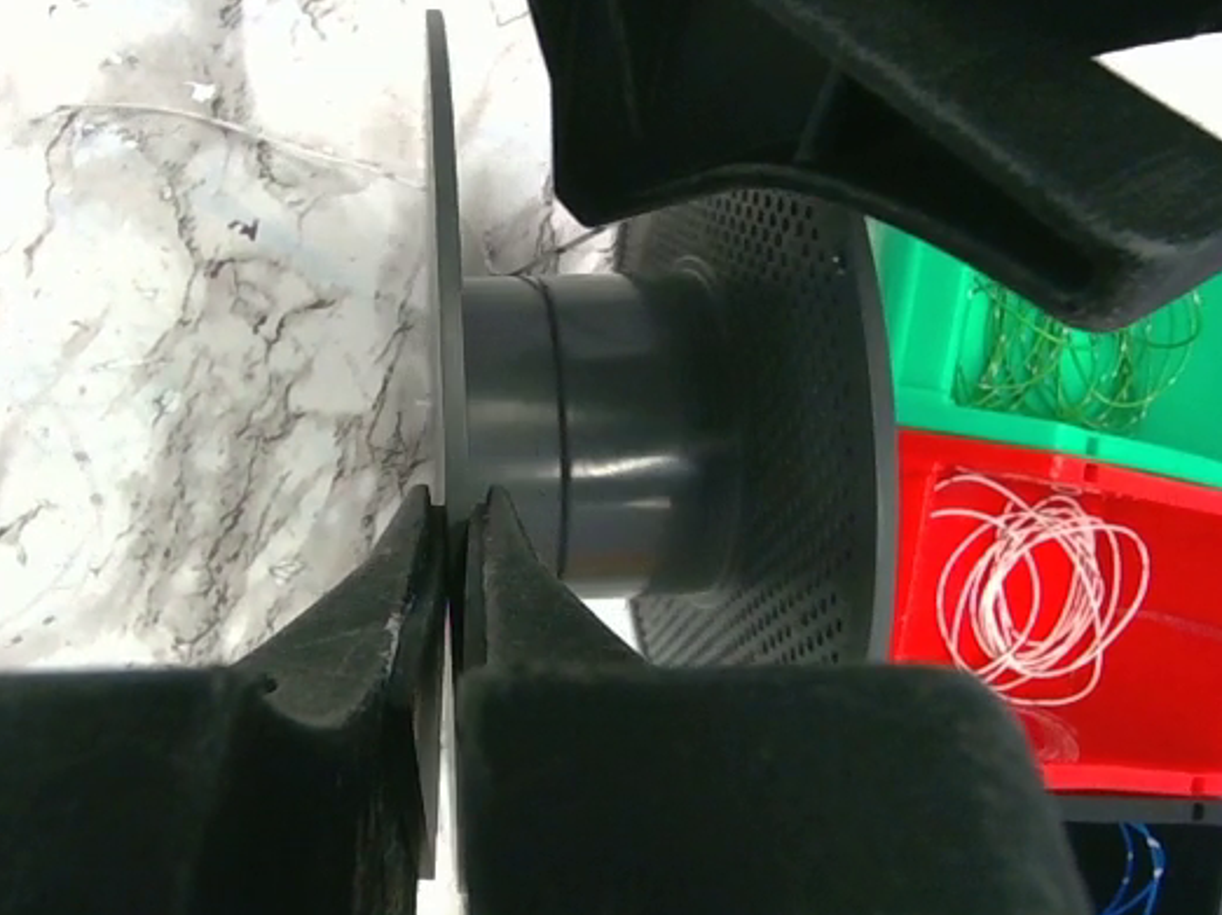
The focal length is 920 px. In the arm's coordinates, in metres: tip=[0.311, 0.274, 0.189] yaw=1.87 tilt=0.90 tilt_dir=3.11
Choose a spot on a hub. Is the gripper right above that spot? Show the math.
Hub: at (584, 431)
Spot straight below the gripper: (305, 433)
Offset right in the picture ≈ 0.035 m
Offset up in the picture ≈ 0.009 m
Picture right, in the arm's axes = (cos(yaw), sin(yaw)) = (cos(1.87), sin(1.87)) = (-0.295, 0.956)
Picture up, in the arm's axes = (-sin(yaw), cos(yaw)) = (-0.956, -0.295)
Move = offset right × picture right + offset up × picture up = 0.035 × (-0.295, 0.956) + 0.009 × (-0.956, -0.295) = (-0.019, 0.031) m
New position = tip + move = (0.311, 0.274) + (-0.019, 0.031) = (0.292, 0.305) m
Distance to move = √((-0.019)² + 0.031²) = 0.036 m
Lined up (within 0.02 m)? 0.036 ≥ 0.02, so no
